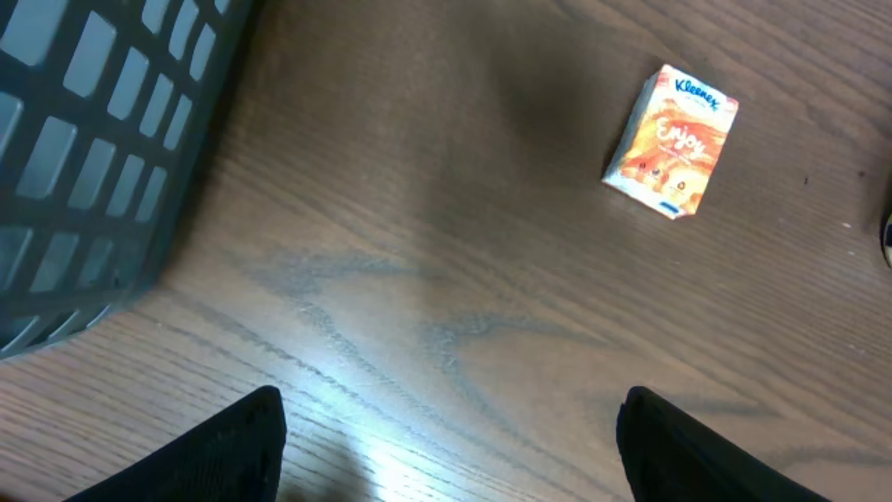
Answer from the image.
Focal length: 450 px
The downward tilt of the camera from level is 84 degrees.
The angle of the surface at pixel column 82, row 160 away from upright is 6 degrees.
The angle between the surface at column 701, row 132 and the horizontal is 6 degrees.
